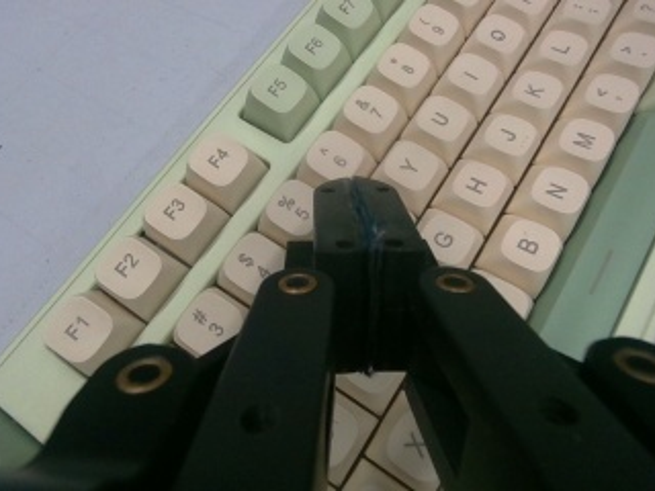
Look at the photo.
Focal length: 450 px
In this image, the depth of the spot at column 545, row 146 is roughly 5 inches.
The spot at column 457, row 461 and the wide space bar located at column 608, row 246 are 3 inches apart.
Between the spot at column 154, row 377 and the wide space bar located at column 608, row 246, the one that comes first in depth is the spot at column 154, row 377.
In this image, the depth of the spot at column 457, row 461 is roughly 3 inches.
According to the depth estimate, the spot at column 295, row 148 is 5 inches from the camera.
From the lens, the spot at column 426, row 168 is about 5 inches away.
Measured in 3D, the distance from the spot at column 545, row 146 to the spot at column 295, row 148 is 3 inches.
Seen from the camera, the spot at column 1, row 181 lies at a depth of 7 inches.
